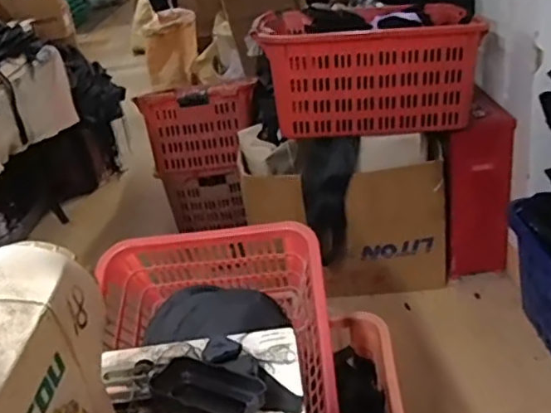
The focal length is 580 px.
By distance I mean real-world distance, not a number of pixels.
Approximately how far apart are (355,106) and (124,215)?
4.411 ft

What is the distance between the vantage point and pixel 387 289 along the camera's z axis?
5.842ft

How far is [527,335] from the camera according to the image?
163.3cm

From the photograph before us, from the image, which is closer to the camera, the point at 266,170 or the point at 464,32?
the point at 464,32

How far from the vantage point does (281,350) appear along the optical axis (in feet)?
2.023

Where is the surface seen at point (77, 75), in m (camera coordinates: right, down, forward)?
(-0.828, -0.553, 2.434)

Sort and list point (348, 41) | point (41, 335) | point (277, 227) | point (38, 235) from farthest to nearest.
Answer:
point (38, 235) → point (348, 41) → point (277, 227) → point (41, 335)

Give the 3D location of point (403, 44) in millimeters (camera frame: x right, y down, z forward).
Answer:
(309, -391, 1360)

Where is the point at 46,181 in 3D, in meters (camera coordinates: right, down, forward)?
(-0.978, -0.115, 2.526)

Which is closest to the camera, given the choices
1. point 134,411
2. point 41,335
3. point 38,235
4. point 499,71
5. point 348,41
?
point 41,335

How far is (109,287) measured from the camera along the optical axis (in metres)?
0.998

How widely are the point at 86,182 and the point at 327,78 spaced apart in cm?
152.2

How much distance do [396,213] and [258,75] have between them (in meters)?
1.026

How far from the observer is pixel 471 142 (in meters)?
1.551

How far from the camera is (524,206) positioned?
1459mm

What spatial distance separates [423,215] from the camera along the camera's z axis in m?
1.632

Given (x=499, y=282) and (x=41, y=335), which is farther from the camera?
(x=499, y=282)

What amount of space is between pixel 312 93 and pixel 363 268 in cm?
56.9

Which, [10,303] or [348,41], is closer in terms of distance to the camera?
[10,303]

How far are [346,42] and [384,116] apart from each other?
22.6 cm

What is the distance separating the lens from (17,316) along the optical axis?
0.337 m

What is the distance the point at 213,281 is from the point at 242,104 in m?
0.989

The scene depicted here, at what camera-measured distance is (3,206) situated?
2.510 meters
